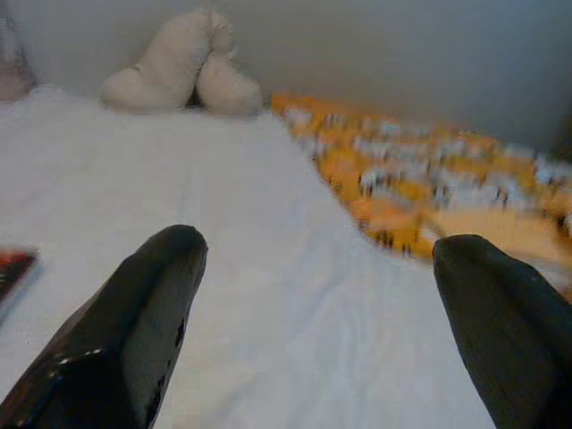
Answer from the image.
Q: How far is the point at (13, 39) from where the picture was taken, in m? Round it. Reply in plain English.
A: 1.06 metres or so.
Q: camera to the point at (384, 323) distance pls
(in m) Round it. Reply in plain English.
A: It's 0.38 metres away.
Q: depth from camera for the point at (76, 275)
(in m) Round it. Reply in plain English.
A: I'd say 0.37 metres.
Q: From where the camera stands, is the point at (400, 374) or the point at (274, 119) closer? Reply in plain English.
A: Going with the point at (400, 374).
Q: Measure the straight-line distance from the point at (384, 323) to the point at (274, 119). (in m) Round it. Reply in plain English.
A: It's about 0.90 metres.
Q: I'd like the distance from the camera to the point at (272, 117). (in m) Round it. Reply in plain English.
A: It's roughly 1.17 metres from the lens.
